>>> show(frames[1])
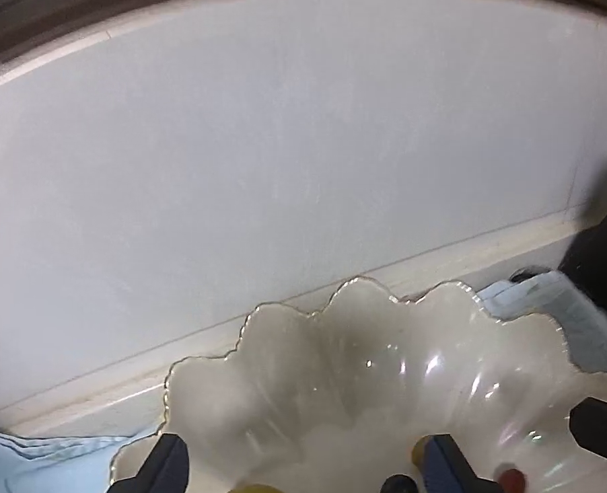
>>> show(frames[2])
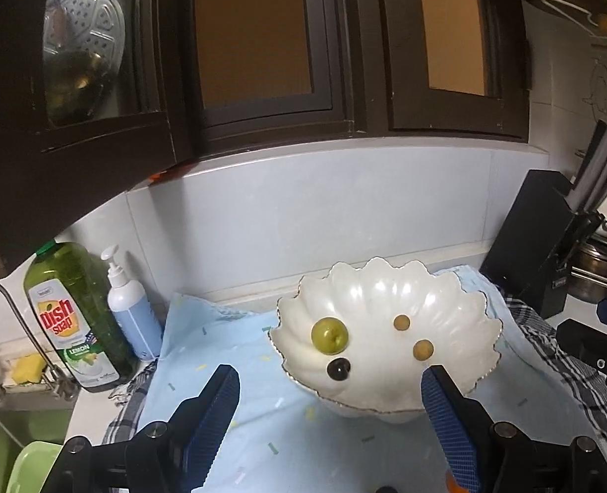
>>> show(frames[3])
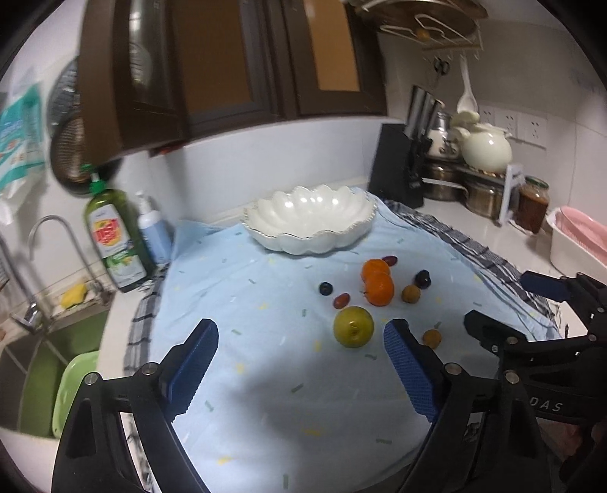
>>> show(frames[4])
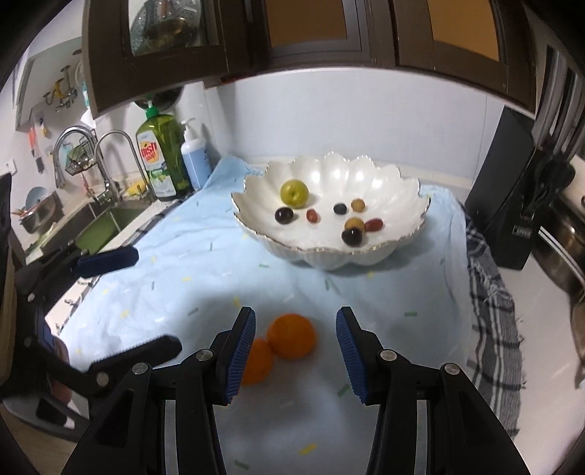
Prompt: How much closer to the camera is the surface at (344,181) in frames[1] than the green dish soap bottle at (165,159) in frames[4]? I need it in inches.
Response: 7.4 in.

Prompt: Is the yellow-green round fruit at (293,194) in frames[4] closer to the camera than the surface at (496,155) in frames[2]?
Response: Yes.

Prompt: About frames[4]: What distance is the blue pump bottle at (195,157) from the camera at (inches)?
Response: 17.6 in.

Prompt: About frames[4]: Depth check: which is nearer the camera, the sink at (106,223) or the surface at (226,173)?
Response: The surface at (226,173).

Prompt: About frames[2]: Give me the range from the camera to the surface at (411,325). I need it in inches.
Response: 15.9 in.

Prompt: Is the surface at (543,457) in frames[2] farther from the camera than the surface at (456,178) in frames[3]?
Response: No.

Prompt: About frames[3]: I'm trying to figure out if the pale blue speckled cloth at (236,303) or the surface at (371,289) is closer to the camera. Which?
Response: The surface at (371,289).

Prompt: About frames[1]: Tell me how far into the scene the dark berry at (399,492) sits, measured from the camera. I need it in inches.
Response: 7.5 in.

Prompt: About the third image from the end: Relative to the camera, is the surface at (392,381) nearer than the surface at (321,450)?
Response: No.

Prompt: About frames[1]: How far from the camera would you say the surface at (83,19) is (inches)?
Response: 8.8 in.

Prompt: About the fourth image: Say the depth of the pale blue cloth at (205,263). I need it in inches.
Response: 12.2 in.

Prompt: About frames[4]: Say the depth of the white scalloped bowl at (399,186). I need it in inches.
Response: 13.1 in.

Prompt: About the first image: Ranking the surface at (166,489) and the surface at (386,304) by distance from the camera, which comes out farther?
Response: The surface at (386,304).

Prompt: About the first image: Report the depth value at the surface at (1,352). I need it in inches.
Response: 7.8 in.

